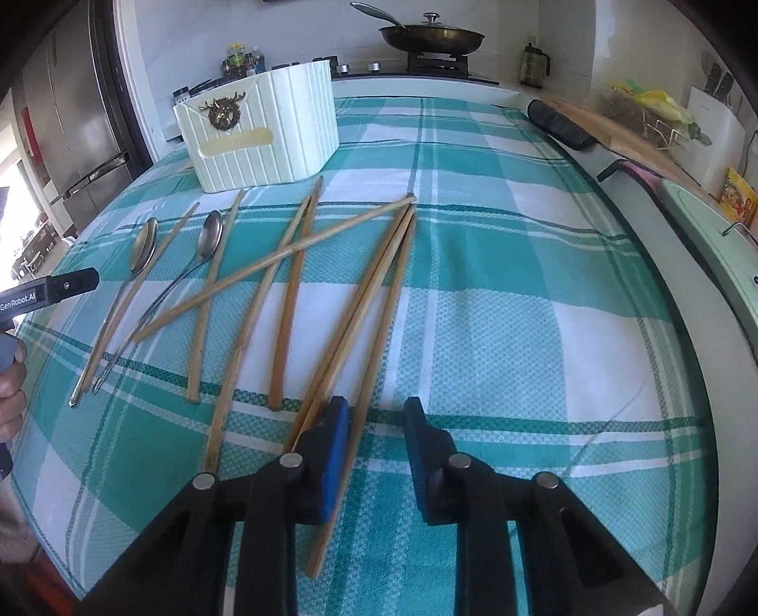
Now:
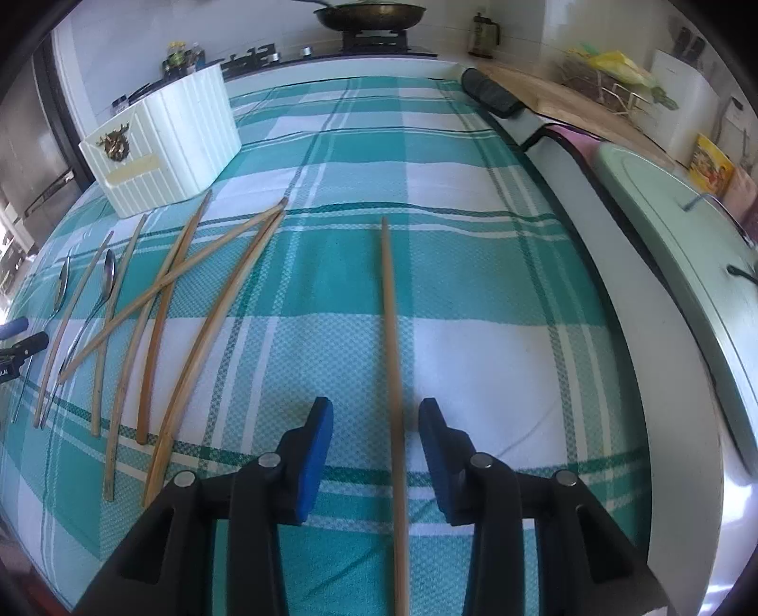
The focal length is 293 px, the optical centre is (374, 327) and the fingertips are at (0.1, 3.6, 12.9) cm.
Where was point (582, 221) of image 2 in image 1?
[652, 243]
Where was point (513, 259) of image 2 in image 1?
[606, 266]
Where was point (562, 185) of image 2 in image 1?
[633, 212]
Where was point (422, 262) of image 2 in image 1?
[545, 260]
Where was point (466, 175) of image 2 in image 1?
[556, 196]
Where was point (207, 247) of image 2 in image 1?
[340, 223]
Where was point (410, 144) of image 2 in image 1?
[503, 164]
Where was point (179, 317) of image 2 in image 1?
[318, 282]
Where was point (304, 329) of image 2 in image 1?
[466, 301]
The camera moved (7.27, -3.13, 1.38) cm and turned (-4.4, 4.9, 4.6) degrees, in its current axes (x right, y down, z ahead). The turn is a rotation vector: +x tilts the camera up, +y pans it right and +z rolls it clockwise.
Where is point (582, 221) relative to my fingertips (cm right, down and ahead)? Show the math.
Match in image 1: (652, 243)
Lens distortion: too large to triangulate
Depth ~ 15.4 cm
Right of the camera ~ 14.4 cm
Down from the camera ~ -7.3 cm
From the fingertips = (right, down, depth) - fingertips = (14.4, -7.3, 15.4) - (0.1, 3.6, 12.9) = (14.3, -10.9, 2.5) cm
Would closing now pinch that exact spot? no
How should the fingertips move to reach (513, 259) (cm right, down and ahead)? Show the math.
Match in image 1: (606, 266)
Lens distortion: too large to triangulate
Depth ~ 16.7 cm
Right of the camera ~ 8.9 cm
Down from the camera ~ -4.3 cm
From the fingertips = (right, down, depth) - fingertips = (8.9, -4.3, 16.7) - (0.1, 3.6, 12.9) = (8.8, -7.9, 3.8) cm
Would closing now pinch that exact spot? no
